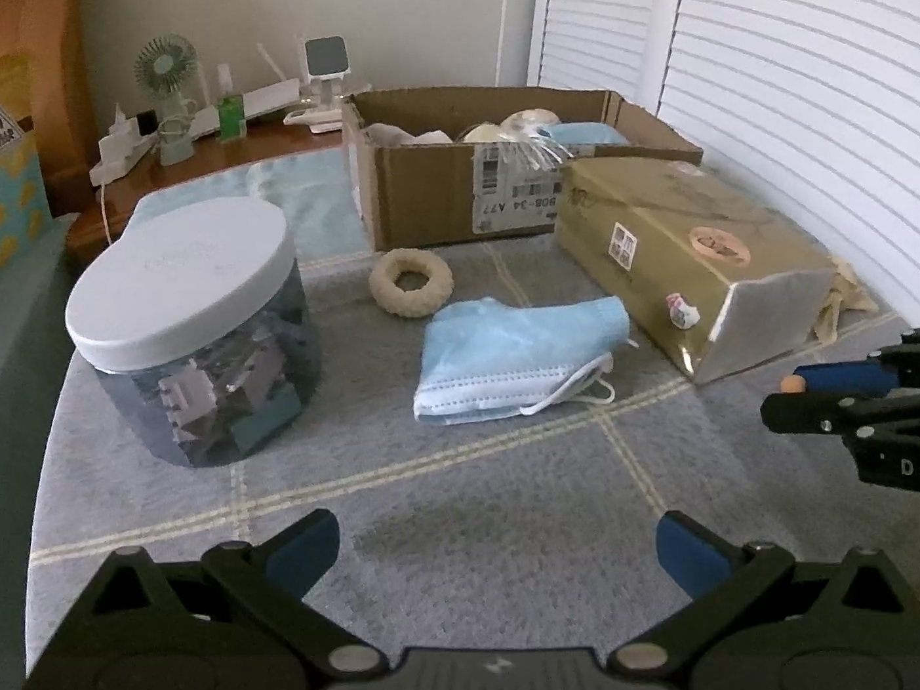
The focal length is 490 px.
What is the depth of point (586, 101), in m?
0.36
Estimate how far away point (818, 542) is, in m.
0.16
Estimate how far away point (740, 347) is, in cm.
20.5
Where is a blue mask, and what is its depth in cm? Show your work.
Location: (494, 362)
Endpoints: (422, 361), (612, 359)
Apparent size = sqrt((612 - 422)^2 + (361 - 359)^2) = 190 px
True size: about 7.4 cm
Distance from the camera = focal length * true size / apparent size = 490 * 7.4 / 190 = 19.1 cm
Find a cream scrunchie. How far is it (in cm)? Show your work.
Location: (403, 302)
Endpoints: (369, 283), (452, 283)
Apparent size = 452 - 369 = 83 px
True size: about 4.2 cm
Distance from the camera = focal length * true size / apparent size = 490 * 4.2 / 83 = 24.8 cm
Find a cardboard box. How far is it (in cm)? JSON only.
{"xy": [727, 284], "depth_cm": 17.5}
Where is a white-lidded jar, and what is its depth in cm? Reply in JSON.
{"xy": [192, 326], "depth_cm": 12.8}
